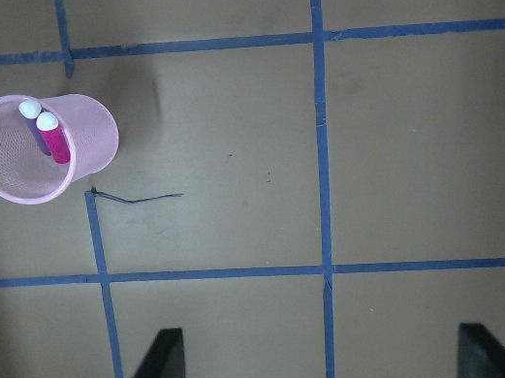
Looking down the gripper's axis, the fingertips are behind the cup near x=82, y=136 by 231 millimeters.
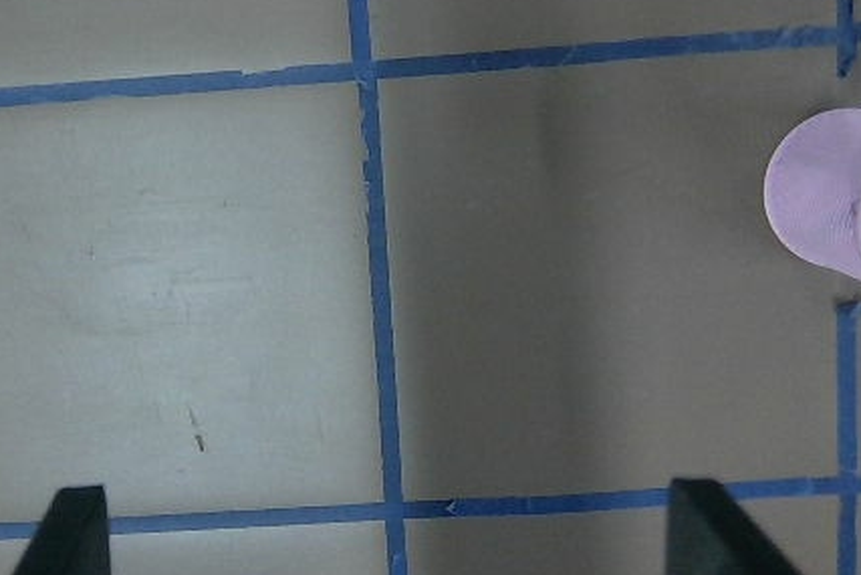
Looking down the gripper's axis, the fingertips are behind the cup near x=823, y=210 by 262 millimeters.
